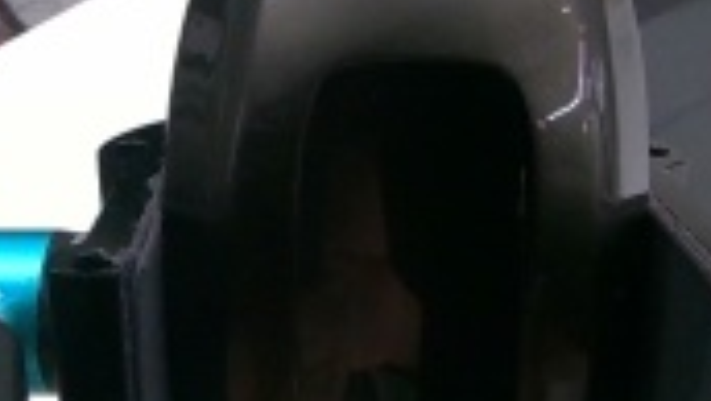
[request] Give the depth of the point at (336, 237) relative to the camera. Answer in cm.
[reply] 8.2 cm
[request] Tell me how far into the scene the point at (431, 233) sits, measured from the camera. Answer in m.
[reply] 0.082 m
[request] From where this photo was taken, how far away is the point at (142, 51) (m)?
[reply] 0.369 m
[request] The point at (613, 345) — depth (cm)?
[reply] 8.4 cm
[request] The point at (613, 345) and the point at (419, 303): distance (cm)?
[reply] 1.8 cm
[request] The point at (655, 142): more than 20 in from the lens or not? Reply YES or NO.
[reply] NO
